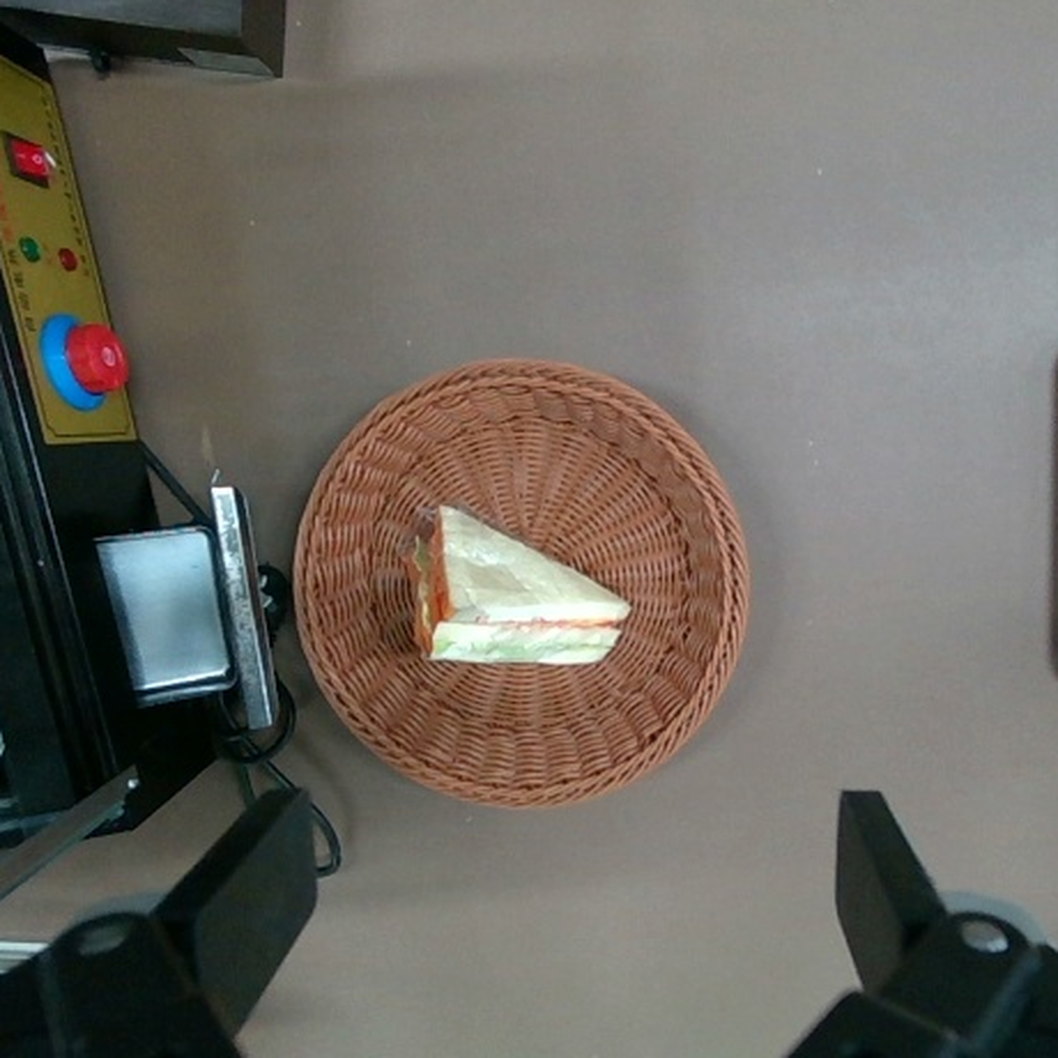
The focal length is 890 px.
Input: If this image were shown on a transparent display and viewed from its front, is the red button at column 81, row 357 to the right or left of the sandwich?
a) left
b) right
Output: a)
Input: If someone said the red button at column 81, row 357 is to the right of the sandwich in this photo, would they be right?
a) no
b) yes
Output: a)
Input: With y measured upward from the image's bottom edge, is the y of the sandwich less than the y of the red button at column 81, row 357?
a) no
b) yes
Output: b)
